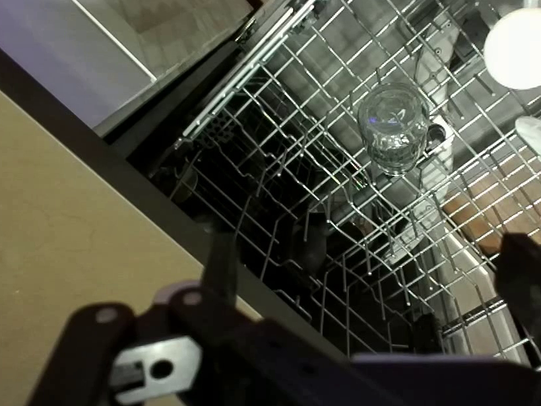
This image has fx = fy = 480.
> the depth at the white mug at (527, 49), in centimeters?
48.9 cm
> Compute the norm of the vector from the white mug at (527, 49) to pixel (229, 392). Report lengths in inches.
20.2 in
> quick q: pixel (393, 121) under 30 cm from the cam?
No
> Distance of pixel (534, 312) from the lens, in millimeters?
137 mm
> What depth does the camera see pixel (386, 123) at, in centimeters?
52.6 cm
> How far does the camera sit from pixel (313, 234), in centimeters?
71.0 cm
